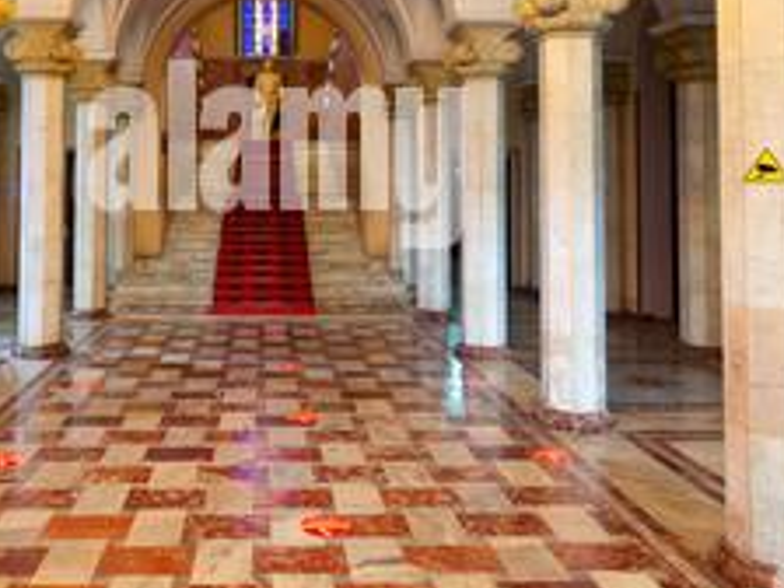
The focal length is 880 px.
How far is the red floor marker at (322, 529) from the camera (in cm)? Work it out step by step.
Edges: (299, 526), (352, 526)
True size parallel to the image plane ~ 26.9 cm
Size in pixels = 352 - 299 = 53 px
Depth = focal length * true size / size in pixels = 880 * 26.9 / 53 = 446.6 cm
